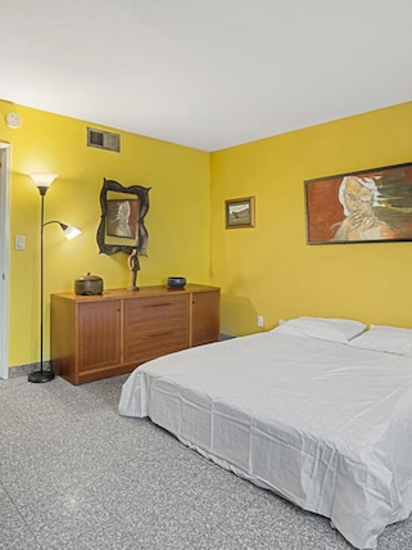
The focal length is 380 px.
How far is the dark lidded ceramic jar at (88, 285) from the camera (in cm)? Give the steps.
Edges: (74, 284), (103, 284)
Real size ≈ 28.2 cm
Apparent size = 103 − 74 = 29 px
Depth = focal length × real size ÷ apparent size = 380 × 28.2 ÷ 29 = 369.5 cm
